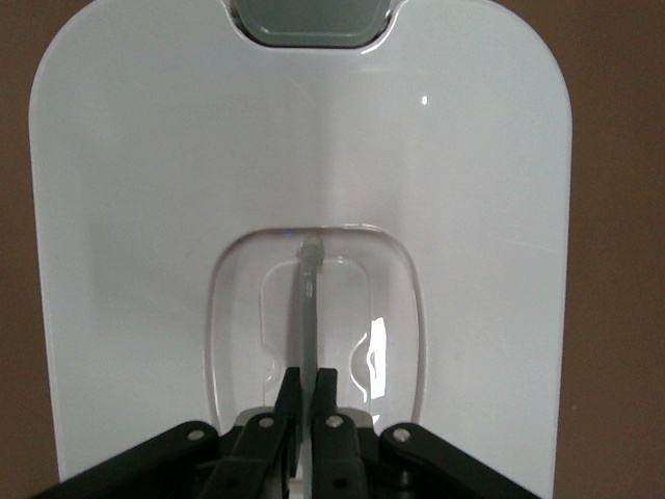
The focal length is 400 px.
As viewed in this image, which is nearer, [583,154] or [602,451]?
[583,154]

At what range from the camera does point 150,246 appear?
180mm

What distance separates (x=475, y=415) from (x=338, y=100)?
16.1cm

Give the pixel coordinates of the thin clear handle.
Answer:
(309, 296)

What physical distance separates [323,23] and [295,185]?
68 millimetres

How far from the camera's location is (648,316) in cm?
34.8

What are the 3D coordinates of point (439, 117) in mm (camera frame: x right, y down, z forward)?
(46, -61, 179)

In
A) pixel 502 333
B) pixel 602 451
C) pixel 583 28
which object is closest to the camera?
pixel 502 333

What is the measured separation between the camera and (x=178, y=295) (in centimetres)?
18.5

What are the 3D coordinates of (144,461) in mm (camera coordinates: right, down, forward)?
(-48, 52, 100)

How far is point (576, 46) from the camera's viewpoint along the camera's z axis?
0.327 m

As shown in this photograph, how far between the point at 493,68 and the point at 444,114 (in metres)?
0.029

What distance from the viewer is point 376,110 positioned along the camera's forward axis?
0.177 metres

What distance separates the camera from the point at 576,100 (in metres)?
0.330

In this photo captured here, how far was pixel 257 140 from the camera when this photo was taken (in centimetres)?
17.6

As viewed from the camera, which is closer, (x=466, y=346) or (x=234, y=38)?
(x=234, y=38)

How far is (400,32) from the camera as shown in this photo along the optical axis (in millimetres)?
171

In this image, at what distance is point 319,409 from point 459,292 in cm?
9.5
